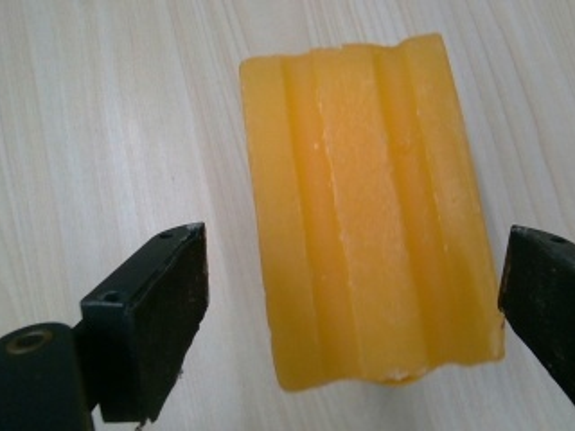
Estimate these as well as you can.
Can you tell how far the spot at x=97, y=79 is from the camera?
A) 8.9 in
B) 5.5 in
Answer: A) 8.9 in
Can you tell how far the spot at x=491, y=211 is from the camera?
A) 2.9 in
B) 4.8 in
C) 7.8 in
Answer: C) 7.8 in
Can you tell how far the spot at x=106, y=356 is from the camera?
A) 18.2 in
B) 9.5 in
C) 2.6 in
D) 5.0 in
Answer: C) 2.6 in
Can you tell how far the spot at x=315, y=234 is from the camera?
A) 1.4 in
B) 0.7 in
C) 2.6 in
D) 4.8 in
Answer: D) 4.8 in
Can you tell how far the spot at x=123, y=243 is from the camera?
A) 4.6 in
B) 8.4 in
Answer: B) 8.4 in
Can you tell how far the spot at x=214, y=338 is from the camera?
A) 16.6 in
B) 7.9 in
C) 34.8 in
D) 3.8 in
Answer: B) 7.9 in
